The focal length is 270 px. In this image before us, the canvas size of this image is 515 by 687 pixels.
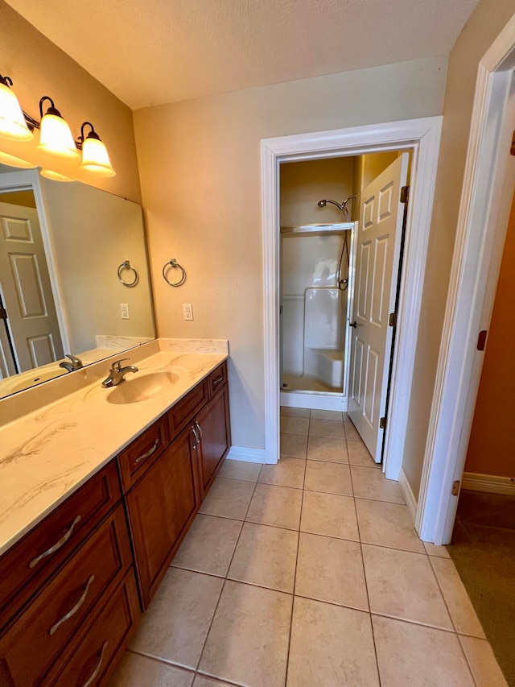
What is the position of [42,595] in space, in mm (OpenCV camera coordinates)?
(-511, 598, 646)

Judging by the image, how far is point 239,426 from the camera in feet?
6.67

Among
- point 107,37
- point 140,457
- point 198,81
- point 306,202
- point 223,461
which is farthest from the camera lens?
point 306,202

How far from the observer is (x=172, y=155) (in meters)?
1.70

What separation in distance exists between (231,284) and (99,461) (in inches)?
49.9

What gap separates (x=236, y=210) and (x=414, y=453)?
5.91ft

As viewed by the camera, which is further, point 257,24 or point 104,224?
point 104,224

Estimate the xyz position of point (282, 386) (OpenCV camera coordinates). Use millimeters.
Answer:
(279, 469, 2994)

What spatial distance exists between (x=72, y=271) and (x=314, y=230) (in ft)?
7.26

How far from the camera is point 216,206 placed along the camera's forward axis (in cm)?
170

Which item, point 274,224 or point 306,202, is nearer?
point 274,224

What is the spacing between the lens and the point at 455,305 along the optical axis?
1.15 meters

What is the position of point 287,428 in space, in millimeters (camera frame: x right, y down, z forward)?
(273, 772, 2465)

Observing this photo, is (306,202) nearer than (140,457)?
No

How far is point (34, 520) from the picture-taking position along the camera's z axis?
0.60 metres

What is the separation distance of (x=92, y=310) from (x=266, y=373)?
110 cm

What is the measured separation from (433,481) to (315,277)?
7.65ft

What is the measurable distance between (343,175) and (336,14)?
1.88 meters

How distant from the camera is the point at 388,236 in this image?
171cm

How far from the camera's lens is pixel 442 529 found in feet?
4.50

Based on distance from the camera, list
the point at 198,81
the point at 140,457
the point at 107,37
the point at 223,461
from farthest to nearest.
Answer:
the point at 223,461
the point at 198,81
the point at 107,37
the point at 140,457

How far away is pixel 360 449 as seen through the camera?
84.7 inches

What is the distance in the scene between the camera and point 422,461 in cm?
147
